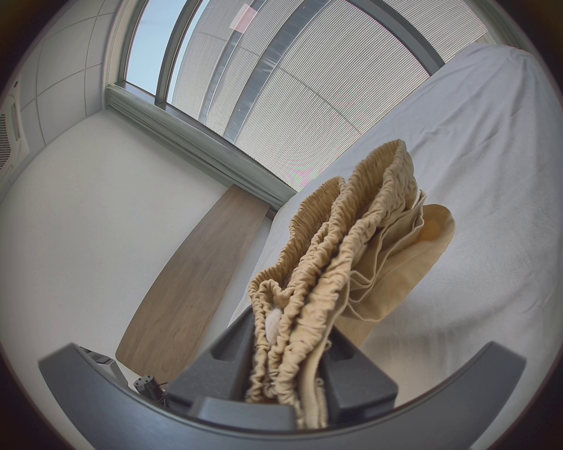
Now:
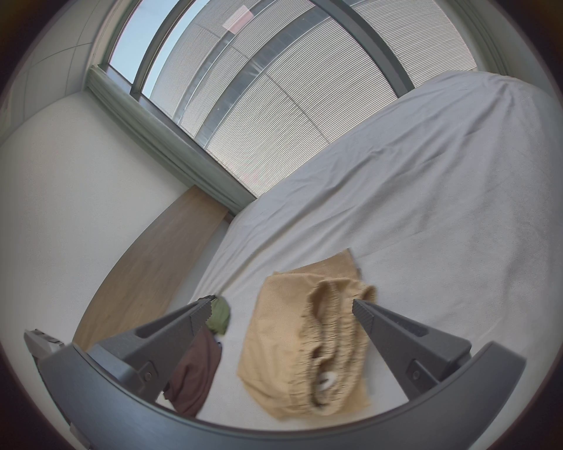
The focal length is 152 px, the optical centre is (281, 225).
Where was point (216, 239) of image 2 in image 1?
[260, 236]
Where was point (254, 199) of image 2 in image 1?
[295, 192]
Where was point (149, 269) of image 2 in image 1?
[198, 270]
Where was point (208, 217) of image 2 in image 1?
[251, 214]
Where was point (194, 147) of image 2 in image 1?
[229, 147]
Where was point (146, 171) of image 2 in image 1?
[184, 176]
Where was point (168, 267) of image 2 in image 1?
[216, 267]
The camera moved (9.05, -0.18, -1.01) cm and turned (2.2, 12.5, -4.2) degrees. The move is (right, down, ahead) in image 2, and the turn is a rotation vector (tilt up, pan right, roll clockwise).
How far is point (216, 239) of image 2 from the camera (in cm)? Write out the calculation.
In image 1: (260, 236)
Lens distortion: small
Without the rotation = (260, 236) rotated by (-2.2, -12.5, 4.2) degrees = (223, 240)
Parallax in x = 223 - 216 = 7 px, too small to triangulate
Estimated depth ≈ 118.1 cm
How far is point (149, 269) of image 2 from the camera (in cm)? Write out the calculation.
In image 1: (198, 270)
Lens distortion: too large to triangulate
Estimated depth ≈ 70.6 cm
